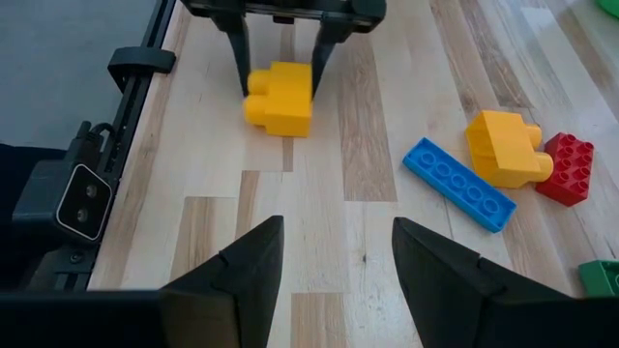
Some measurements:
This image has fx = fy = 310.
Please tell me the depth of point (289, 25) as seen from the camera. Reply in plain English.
Along the camera's viewing axis, point (289, 25) is 37.0 cm out.
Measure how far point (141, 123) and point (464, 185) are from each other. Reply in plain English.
The vector from point (141, 123) to point (464, 185) has a length of 29.4 cm.
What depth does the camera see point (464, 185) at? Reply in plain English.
The range from the camera to point (464, 185) is 26.8 cm.
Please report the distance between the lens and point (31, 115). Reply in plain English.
From the lens, point (31, 115) is about 120.6 cm away.
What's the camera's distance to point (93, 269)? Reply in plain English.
Judging by eye, point (93, 269) is 22.4 cm from the camera.
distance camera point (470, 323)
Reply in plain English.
From the lens, point (470, 323) is about 6.3 cm away.
